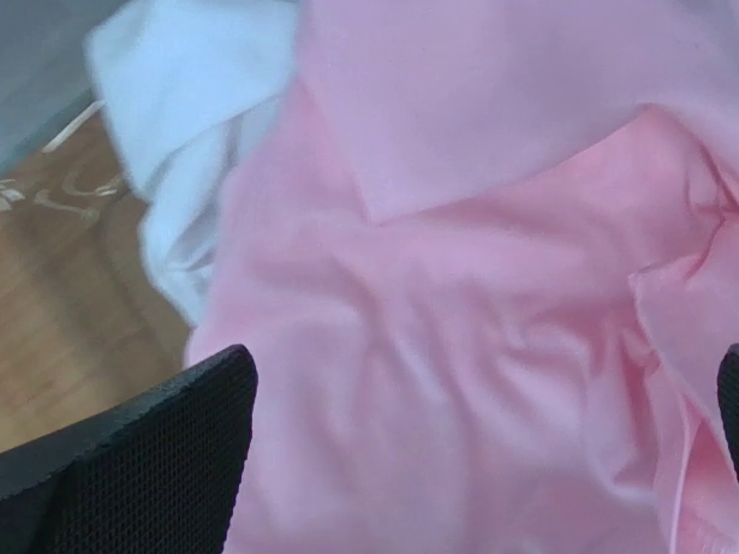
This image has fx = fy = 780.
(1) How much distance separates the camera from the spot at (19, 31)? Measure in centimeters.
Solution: Approximately 33.4 centimeters.
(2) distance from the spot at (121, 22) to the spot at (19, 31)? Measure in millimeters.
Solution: 48 millimeters or so.
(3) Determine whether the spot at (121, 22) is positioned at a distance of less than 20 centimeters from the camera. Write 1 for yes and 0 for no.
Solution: 0
